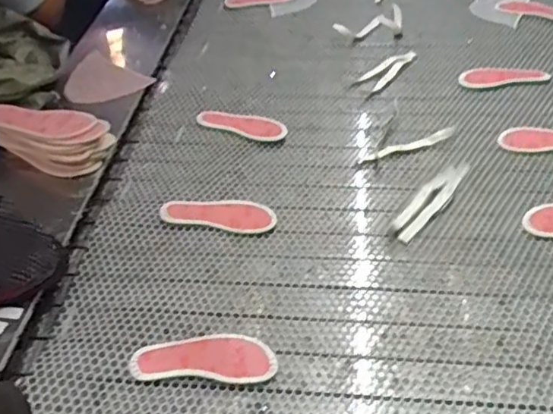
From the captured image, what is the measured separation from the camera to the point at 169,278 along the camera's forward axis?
3.410ft

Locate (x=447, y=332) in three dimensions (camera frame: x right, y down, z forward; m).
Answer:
(0.269, 0.197, 0.932)

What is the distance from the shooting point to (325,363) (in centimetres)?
90.9

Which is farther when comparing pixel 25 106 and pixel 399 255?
pixel 25 106

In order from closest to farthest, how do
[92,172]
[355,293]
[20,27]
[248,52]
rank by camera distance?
[355,293] < [92,172] < [20,27] < [248,52]

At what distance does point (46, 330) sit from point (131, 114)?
52.8cm

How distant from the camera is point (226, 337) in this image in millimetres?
937

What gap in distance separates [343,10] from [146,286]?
3.399 feet

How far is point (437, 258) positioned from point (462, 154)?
11.41 inches

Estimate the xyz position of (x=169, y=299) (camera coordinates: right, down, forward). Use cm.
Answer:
(-18.0, 15.5, 99.8)

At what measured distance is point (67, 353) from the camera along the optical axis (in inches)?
36.29

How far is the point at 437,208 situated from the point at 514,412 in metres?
0.400

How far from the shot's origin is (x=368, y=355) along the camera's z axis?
91.5 centimetres

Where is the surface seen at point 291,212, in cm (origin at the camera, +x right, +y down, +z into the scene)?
(2.8, 1.1, 112.9)

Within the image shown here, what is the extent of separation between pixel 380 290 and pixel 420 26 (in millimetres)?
912

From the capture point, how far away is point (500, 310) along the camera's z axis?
95.6cm

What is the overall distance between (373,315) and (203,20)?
100.5 cm

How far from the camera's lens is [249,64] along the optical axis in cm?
146.7

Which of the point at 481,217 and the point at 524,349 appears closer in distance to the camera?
the point at 524,349

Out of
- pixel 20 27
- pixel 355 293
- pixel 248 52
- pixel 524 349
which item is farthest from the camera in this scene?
pixel 248 52

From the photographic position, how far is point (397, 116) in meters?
1.321

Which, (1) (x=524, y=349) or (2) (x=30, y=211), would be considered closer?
(1) (x=524, y=349)

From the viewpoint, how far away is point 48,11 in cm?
140.5
